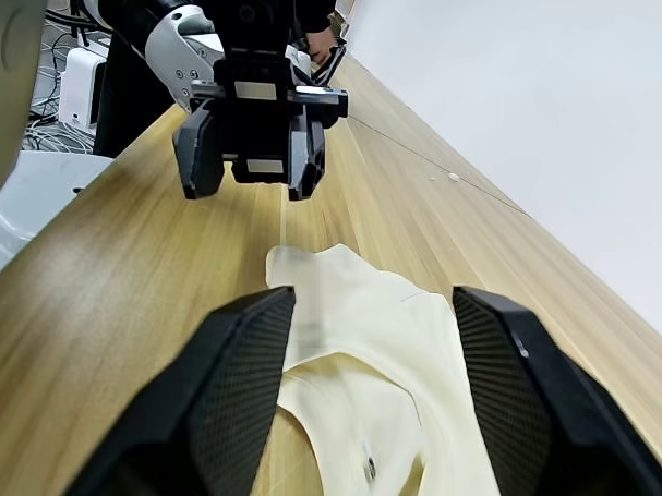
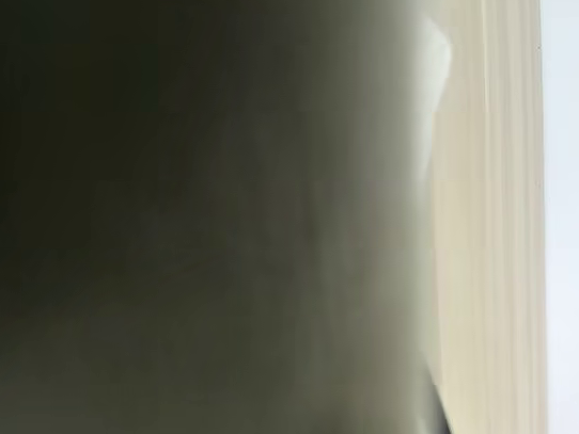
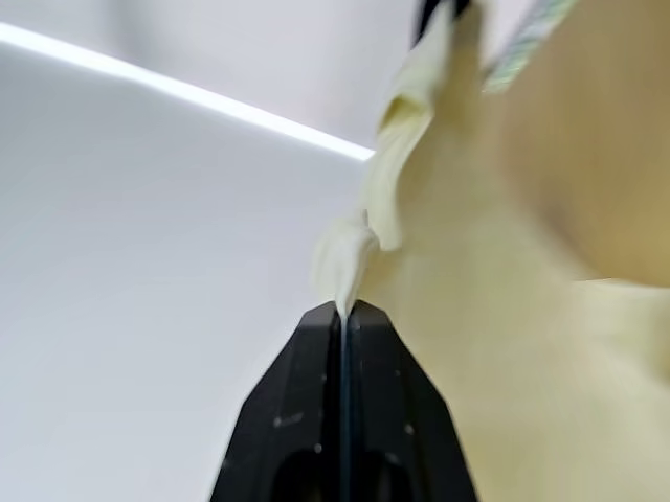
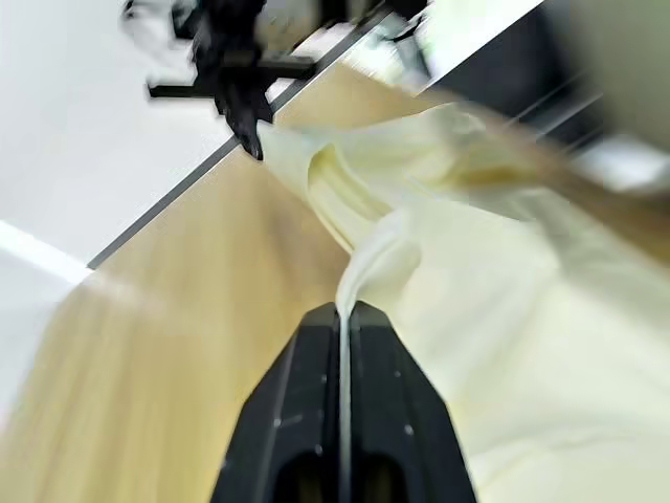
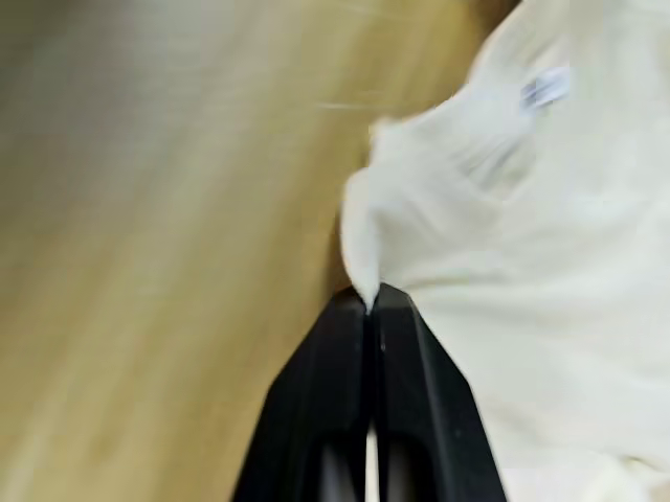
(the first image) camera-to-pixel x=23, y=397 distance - 137 millimeters
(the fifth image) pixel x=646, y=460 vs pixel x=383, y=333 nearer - Pixel x=383, y=333
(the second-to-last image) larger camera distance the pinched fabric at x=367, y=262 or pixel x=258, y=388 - The pinched fabric at x=367, y=262
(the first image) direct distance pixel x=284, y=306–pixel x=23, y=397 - 130 millimeters
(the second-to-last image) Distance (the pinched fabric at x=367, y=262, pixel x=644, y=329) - 186 millimeters
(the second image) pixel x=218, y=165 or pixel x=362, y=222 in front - Pixel x=218, y=165
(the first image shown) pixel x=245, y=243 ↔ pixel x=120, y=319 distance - 105 millimeters
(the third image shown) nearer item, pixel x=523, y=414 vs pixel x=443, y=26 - Pixel x=443, y=26
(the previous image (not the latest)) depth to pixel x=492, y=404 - 192 millimeters
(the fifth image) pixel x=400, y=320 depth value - 68 millimeters
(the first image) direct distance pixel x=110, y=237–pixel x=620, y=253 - 732 millimeters
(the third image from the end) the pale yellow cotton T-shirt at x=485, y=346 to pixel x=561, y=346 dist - 40 millimeters
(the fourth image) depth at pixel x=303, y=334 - 74 millimeters
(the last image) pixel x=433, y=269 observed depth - 106 millimeters
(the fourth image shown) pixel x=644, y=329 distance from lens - 178 millimeters
